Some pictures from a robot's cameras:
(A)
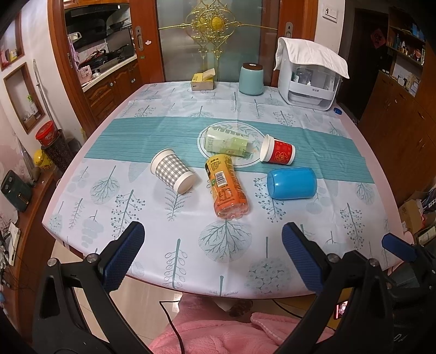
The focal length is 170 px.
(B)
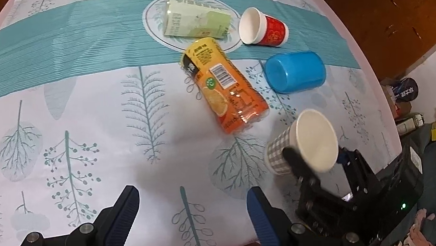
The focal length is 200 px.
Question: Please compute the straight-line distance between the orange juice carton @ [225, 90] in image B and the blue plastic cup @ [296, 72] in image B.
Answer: about 14.0 centimetres

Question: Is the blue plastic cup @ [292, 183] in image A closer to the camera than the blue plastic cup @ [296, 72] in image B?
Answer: no

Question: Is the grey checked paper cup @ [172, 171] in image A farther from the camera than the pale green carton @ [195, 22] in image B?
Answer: yes

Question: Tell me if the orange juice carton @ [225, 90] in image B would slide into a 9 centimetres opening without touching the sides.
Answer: yes

